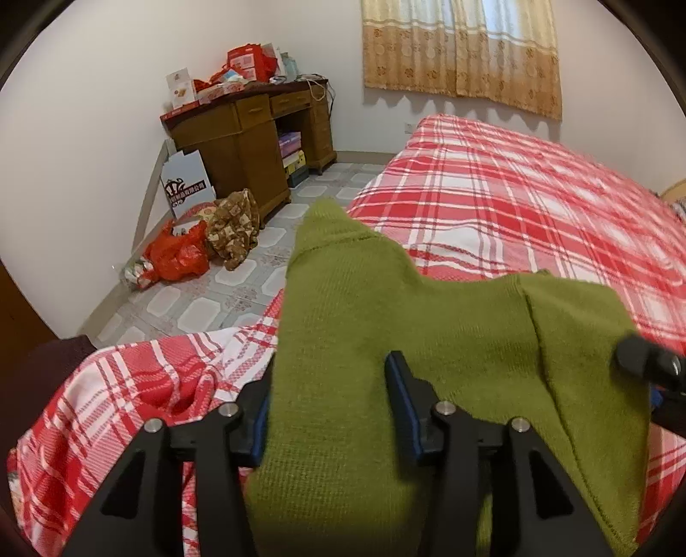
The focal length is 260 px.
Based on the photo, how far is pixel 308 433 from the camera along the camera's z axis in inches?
3.01

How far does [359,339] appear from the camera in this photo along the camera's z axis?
0.108 metres

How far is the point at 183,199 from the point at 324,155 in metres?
1.173

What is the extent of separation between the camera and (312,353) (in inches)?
3.91

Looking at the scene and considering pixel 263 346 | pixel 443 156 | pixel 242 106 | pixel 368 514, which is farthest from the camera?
pixel 242 106

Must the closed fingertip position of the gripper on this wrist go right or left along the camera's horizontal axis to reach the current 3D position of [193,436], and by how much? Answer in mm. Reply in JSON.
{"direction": "left", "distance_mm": 45}

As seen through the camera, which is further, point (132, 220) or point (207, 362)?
point (132, 220)

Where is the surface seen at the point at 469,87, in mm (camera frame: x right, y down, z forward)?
(947, -1463, 1255)

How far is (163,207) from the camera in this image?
1271mm

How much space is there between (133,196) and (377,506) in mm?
1608

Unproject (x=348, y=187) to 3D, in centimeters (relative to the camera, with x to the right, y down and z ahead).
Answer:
(8.5, -74.4, 174.2)

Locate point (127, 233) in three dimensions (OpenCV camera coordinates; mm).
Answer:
(-1137, -324, 1073)

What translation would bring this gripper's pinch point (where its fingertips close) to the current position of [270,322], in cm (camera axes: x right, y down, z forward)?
(-4.6, -1.3, 5.0)

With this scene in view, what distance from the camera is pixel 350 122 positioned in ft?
6.134

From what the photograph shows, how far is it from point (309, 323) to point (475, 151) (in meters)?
0.495

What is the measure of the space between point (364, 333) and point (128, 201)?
1545 millimetres

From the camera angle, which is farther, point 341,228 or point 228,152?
point 228,152

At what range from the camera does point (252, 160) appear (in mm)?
1223

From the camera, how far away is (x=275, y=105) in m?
1.235

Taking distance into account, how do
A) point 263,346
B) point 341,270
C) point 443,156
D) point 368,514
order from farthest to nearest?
point 443,156 → point 263,346 → point 341,270 → point 368,514

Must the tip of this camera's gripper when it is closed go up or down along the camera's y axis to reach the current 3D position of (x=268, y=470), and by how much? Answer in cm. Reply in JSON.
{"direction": "down", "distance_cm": 2.0}

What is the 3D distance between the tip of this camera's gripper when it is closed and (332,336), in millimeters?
30

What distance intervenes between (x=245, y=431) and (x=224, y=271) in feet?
3.978

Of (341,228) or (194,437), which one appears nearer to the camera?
(194,437)

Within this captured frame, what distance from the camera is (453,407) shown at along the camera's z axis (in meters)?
0.075

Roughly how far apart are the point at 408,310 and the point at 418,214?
0.165 meters

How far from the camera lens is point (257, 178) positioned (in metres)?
1.299
